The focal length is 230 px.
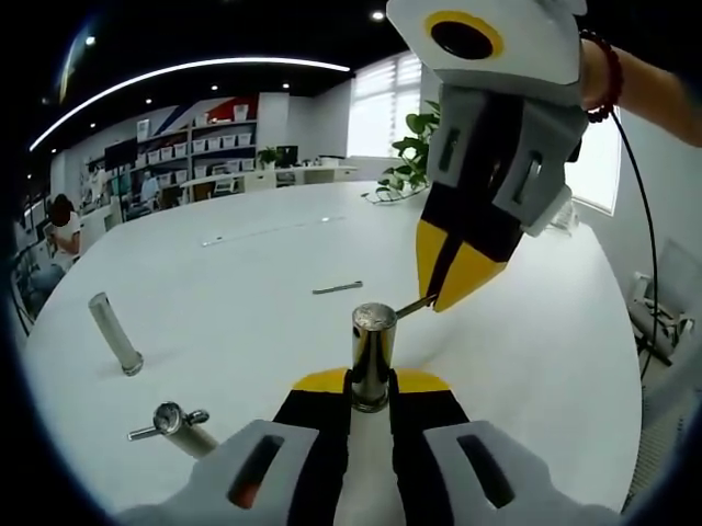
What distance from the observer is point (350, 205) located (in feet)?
1.959

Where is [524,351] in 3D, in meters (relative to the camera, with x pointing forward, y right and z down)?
(0.153, 0.134, 0.071)

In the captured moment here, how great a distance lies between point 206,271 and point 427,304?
266 mm

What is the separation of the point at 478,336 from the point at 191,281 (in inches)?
12.35

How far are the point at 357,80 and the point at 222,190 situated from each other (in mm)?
3267

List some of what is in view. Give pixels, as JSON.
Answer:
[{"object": "pin already pinned", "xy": [181, 425]}]

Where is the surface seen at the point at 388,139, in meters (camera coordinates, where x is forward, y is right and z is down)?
(3.119, 0.340, -1.923)

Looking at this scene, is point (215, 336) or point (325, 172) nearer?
point (215, 336)

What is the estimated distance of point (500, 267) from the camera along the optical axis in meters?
0.094

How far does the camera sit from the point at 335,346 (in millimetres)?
162

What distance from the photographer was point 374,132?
130.41 inches

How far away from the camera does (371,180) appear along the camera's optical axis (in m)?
3.541

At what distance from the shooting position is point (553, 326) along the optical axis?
0.588 ft

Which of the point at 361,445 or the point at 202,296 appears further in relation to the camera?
the point at 202,296

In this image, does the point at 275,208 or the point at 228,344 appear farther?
the point at 275,208

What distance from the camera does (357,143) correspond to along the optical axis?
372.1 cm

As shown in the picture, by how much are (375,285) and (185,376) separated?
198mm

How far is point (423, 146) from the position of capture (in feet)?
2.057
